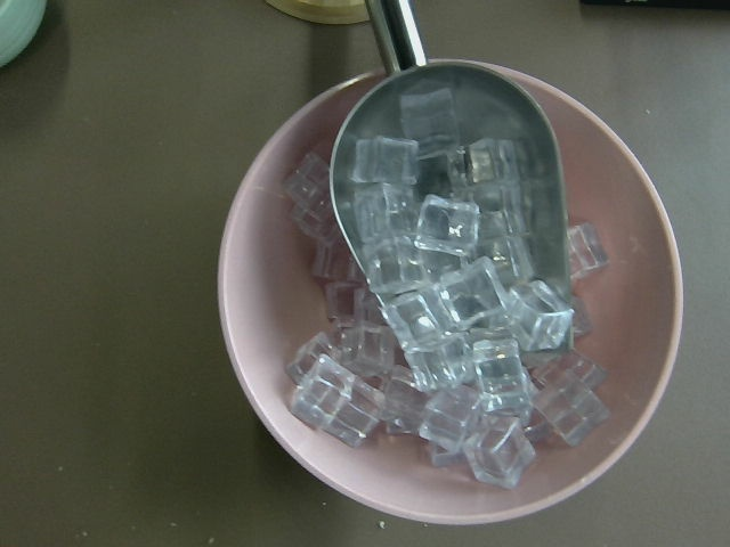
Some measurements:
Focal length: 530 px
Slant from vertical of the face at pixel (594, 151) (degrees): 10 degrees
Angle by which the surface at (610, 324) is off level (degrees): 75 degrees
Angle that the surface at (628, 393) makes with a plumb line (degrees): 10 degrees
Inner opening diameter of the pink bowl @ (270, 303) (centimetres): 19.1 cm
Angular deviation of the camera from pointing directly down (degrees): 8 degrees
